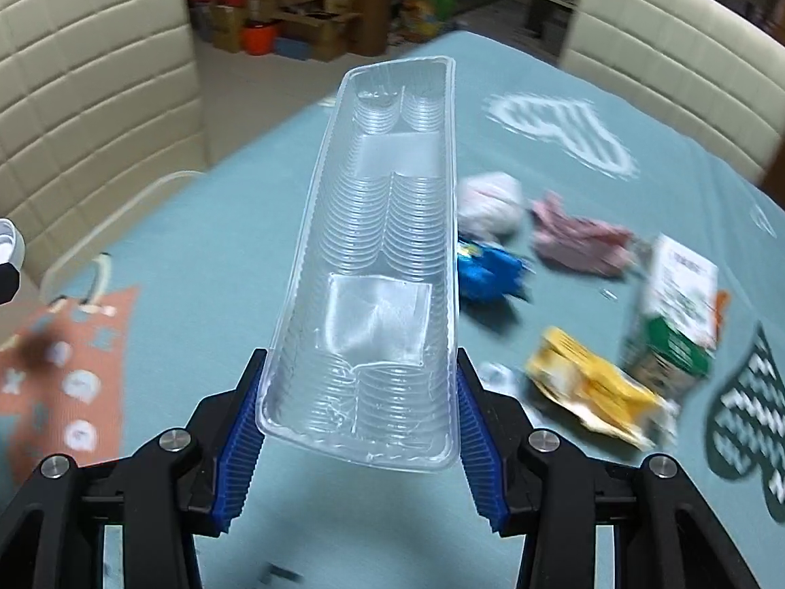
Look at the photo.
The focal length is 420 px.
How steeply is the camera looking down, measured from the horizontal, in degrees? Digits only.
55

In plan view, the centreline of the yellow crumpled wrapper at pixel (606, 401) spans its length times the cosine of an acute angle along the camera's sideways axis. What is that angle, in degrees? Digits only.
34

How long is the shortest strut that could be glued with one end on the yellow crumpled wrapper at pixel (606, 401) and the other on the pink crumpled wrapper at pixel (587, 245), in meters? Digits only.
0.060

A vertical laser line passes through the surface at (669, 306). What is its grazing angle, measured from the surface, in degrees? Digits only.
83

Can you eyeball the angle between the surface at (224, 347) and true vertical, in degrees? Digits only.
90

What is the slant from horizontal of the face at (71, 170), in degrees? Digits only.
87

